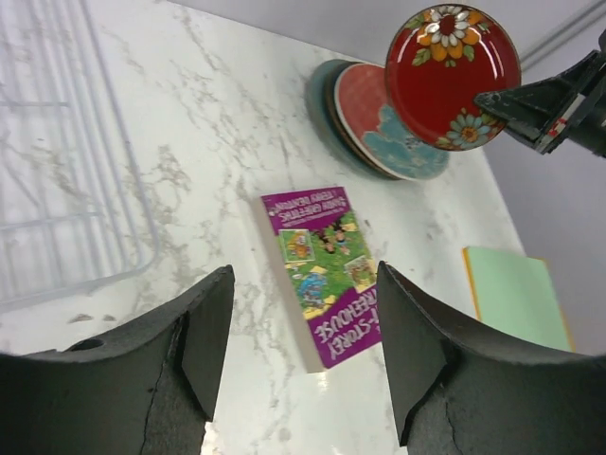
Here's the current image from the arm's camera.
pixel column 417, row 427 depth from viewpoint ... 9.4 cm
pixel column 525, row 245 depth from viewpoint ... 79.7 cm
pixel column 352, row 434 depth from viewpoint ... 39.6 cm
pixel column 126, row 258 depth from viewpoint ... 34.0 cm
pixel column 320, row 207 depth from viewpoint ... 45.5 cm
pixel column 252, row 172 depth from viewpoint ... 45.1 cm
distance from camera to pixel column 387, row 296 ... 12.6 cm
